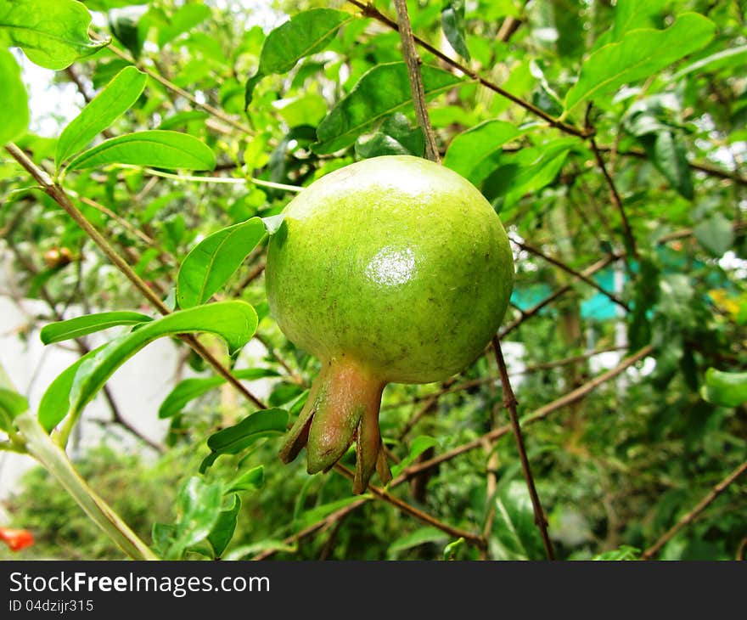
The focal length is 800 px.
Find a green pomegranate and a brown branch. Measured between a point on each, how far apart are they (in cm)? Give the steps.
Green pomegranate: at (383, 293), depth ≈ 19.8 cm
Brown branch: at (122, 265), depth ≈ 23.5 cm
Gap in the image plane ≈ 7.6 cm
Depth gap = 23.5 - 19.8 = 3.7 cm
Distance = sqrt(gap in the image plane^2 + depth gap^2) = sqrt(7.6^2 + 3.7^2) = 8.5 cm
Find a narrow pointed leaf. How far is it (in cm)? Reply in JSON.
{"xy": [173, 324], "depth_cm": 19.2}
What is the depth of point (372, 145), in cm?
25.2
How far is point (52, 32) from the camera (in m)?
0.224
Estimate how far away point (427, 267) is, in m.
0.199
